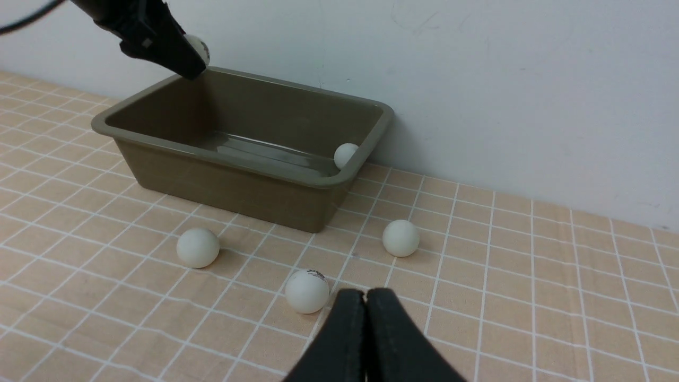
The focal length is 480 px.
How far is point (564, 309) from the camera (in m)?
0.480
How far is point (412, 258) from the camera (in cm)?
52.6
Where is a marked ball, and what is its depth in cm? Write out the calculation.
Location: (307, 291)
Edges: (284, 291), (330, 291)
Size in pixels = 330 - 284 = 46 px
Real size: about 4.1 cm
Depth = focal length * real size / size in pixels = 480 * 4.1 / 46 = 42.8 cm
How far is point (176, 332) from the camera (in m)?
0.418
